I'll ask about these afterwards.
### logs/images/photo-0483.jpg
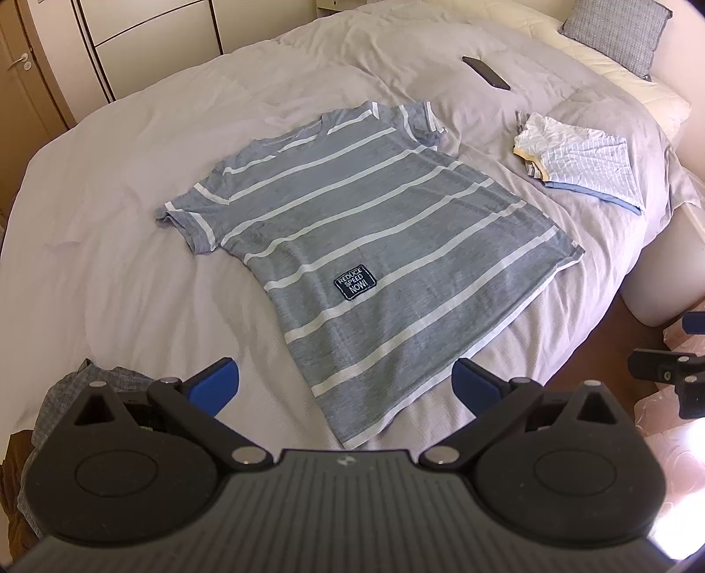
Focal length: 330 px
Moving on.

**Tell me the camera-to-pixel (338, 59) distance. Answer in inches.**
Roughly 33.1 inches

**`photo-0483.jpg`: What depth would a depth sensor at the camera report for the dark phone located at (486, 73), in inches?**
Roughly 27.3 inches

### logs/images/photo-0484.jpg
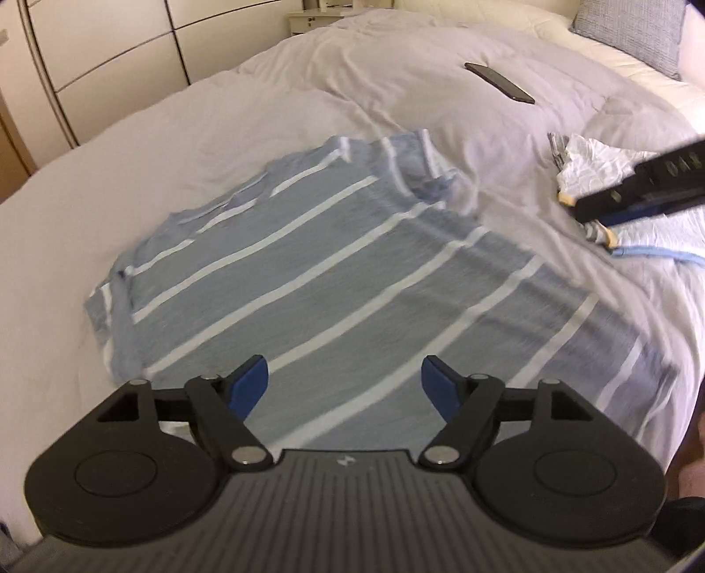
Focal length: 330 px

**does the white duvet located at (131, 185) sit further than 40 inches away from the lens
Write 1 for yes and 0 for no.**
0

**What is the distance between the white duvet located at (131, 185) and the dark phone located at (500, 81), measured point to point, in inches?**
Roughly 29.3 inches

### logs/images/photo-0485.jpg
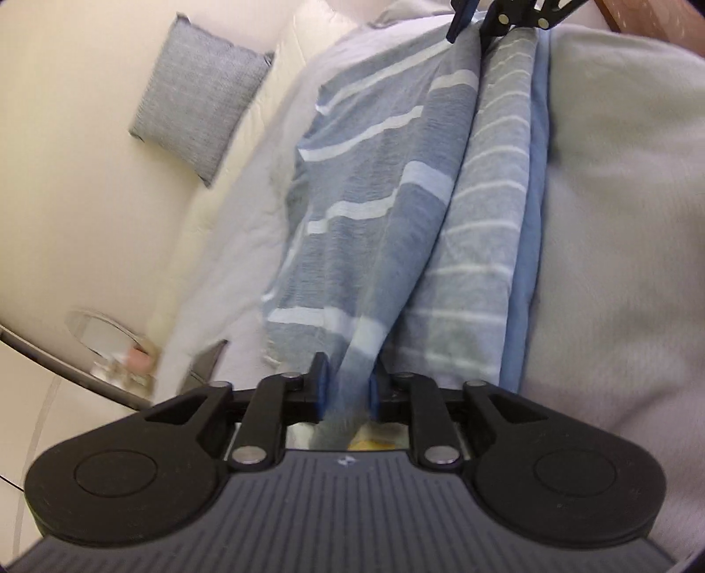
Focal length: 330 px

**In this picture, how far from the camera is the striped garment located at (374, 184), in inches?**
Roughly 7.8 inches

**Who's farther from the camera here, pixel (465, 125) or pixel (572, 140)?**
Pixel (465, 125)

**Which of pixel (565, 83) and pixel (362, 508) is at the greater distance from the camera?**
Pixel (565, 83)

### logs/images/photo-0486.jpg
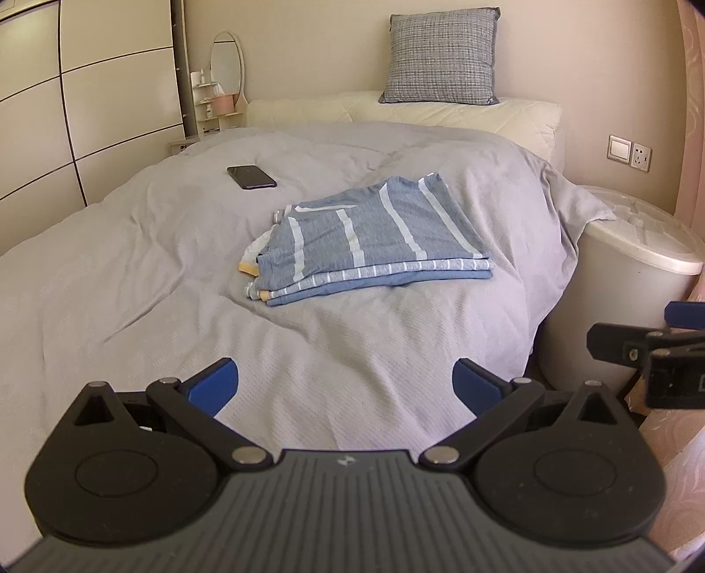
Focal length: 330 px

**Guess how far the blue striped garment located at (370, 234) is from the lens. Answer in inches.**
Roughly 17.9 inches

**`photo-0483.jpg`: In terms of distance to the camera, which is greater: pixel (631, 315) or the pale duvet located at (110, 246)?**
Pixel (631, 315)

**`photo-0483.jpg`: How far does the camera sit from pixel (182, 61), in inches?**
Roughly 55.8 inches

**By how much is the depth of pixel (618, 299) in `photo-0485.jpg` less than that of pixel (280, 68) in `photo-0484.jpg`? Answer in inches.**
26.1 inches

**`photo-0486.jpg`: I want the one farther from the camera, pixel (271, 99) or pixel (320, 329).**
Pixel (271, 99)

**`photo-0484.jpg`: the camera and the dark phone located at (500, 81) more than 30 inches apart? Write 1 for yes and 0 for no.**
0

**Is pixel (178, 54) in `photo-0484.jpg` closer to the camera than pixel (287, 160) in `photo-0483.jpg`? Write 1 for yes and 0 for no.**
0

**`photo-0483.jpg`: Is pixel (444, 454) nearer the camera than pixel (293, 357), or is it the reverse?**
Pixel (444, 454)

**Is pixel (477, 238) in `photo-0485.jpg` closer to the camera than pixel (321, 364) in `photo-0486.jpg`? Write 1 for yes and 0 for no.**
1

